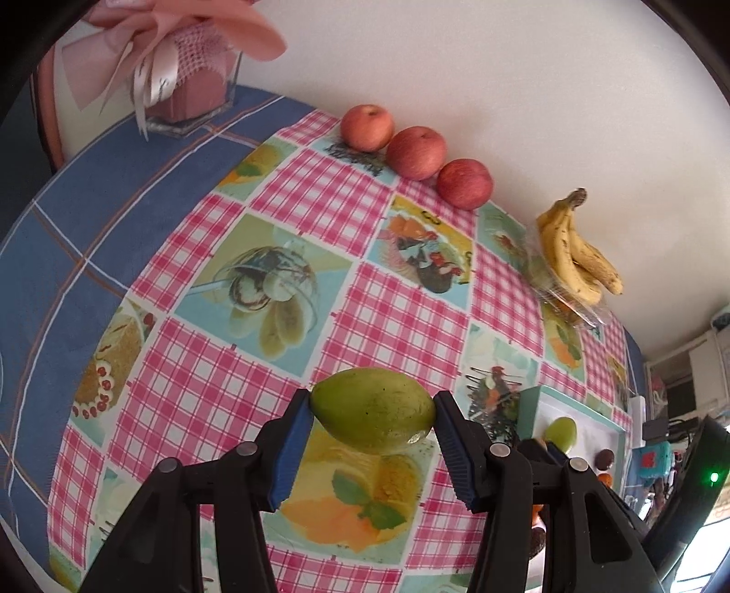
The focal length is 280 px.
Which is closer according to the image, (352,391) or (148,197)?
(352,391)

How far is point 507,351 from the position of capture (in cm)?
28.0

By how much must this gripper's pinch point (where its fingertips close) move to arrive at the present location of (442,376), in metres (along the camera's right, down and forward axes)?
(0.065, 0.015, 0.112)

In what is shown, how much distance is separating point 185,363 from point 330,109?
411 millimetres

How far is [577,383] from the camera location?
1.023 ft

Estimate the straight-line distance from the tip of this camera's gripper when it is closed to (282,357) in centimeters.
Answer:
9.3

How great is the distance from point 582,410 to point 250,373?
382 mm

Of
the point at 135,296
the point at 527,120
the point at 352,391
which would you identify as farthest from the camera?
the point at 527,120

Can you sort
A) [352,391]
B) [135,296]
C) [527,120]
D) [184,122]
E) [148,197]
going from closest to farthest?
[352,391] < [135,296] < [148,197] < [184,122] < [527,120]

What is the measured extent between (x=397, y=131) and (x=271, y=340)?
0.36 metres

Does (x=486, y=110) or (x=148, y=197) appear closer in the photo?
(x=148, y=197)

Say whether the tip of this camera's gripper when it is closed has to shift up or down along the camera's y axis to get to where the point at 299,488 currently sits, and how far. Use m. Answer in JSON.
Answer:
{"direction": "down", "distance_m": 0.081}

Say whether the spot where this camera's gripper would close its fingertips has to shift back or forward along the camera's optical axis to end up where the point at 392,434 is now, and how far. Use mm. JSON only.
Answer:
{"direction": "back", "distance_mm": 33}

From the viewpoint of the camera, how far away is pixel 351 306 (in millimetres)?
234

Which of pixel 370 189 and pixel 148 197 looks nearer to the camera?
pixel 148 197

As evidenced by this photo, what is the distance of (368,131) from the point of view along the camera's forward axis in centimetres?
29.4

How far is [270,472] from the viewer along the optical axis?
65mm

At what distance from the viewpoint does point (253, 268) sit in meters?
0.21

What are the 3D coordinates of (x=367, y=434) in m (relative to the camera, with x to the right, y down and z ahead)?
(-0.001, 0.041, 0.097)

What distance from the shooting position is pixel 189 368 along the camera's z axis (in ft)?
0.55

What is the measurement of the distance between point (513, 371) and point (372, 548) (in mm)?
227

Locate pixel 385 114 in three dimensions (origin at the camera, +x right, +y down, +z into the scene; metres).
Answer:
(0.021, -0.270, 0.292)

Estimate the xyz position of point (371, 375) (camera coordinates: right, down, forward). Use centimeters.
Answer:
(0.1, 2.1, 10.6)

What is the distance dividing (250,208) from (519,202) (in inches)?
15.92

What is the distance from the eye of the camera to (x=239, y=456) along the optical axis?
0.221 feet

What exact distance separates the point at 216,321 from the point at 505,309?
11.61 inches

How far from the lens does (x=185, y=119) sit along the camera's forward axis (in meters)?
0.23
